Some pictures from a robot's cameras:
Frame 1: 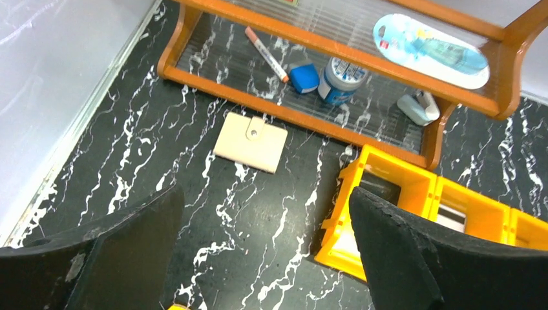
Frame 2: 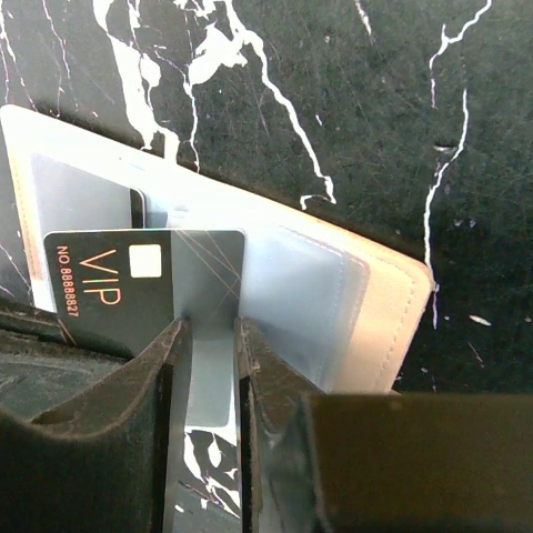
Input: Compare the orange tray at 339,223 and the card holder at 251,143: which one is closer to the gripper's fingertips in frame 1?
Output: the orange tray
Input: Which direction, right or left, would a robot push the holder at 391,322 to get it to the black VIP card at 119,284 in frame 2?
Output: left
